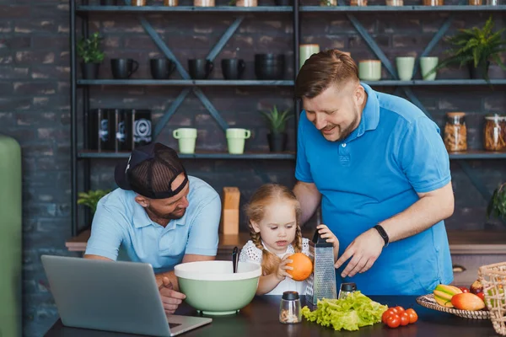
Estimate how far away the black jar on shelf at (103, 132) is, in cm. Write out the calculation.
Endpoints: (101, 108), (101, 151)
Physical span ~ 24.4 cm
Span in the image = 151 - 108 = 43 px
Focal length ~ 720 px
Distance from the camera = focal length * physical span / span in the image = 720 * 24.4 / 43 = 408.6 cm
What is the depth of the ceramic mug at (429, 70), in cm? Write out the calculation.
Endpoints: (429, 56), (429, 80)
Physical span ~ 13.6 cm
Span in the image = 80 - 56 = 24 px
Distance from the camera = focal length * physical span / span in the image = 720 * 13.6 / 24 = 408.0 cm
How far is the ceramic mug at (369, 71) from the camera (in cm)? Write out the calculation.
Endpoints: (358, 70), (381, 70)
Physical span ~ 12.8 cm
Span in the image = 381 - 358 = 23 px
Distance from the camera = focal length * physical span / span in the image = 720 * 12.8 / 23 = 400.7 cm
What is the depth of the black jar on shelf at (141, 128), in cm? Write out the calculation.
Endpoints: (142, 109), (142, 145)
Physical span ~ 20.9 cm
Span in the image = 145 - 109 = 36 px
Distance from the camera = focal length * physical span / span in the image = 720 * 20.9 / 36 = 418.0 cm
